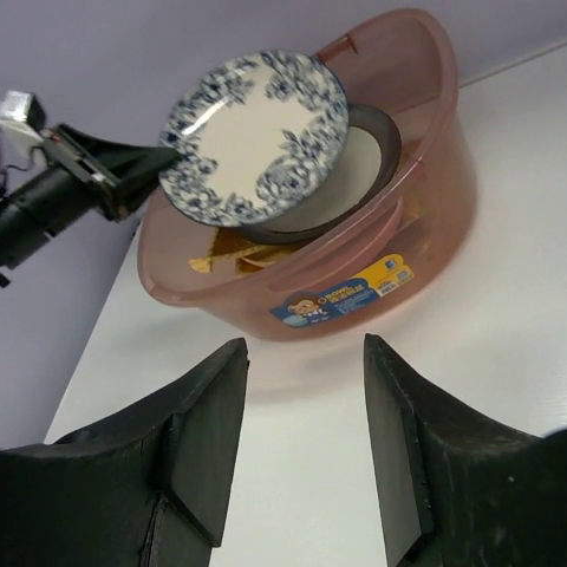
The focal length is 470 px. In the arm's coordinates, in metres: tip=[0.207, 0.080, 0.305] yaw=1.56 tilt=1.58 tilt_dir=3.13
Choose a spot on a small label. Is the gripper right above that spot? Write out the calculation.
Small label: pixel (307, 307)
Spot straight below the gripper: (532, 530)
Gap right in the image ≈ -0.136 m
Gap up in the image ≈ 0.202 m
Image right, in the arm's axes = (cos(yaw), sin(yaw)) = (cos(1.56), sin(1.56)) = (0.011, 1.000)
Image up, in the arm's axes = (-sin(yaw), cos(yaw)) = (-1.000, 0.011)
Move = gap right * image right + gap up * image up = -0.136 * (0.011, 1.000) + 0.202 * (-1.000, 0.011) = (-0.203, -0.134) m
Goal = tip + move = (0.207, 0.080) + (-0.203, -0.134) = (0.004, -0.054) m
Length of the move = sqrt((-0.203)^2 + (-0.134)^2) = 0.243 m
Lined up (within 0.02 m)? 0.243 >= 0.02, so no
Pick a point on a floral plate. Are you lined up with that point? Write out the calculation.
Floral plate: pixel (260, 130)
Spot straight below the gripper: (532, 530)
Gap right in the image ≈ -0.115 m
Gap up in the image ≈ 0.341 m
Image right, in the arm's axes = (cos(yaw), sin(yaw)) = (cos(1.56), sin(1.56)) = (0.011, 1.000)
Image up, in the arm's axes = (-sin(yaw), cos(yaw)) = (-1.000, 0.011)
Move = gap right * image right + gap up * image up = -0.115 * (0.011, 1.000) + 0.341 * (-1.000, 0.011) = (-0.342, -0.111) m
Goal = tip + move = (0.207, 0.080) + (-0.342, -0.111) = (-0.135, -0.031) m
Length of the move = sqrt((-0.342)^2 + (-0.111)^2) = 0.360 m
Lined up (within 0.02 m)? 0.360 >= 0.02, so no
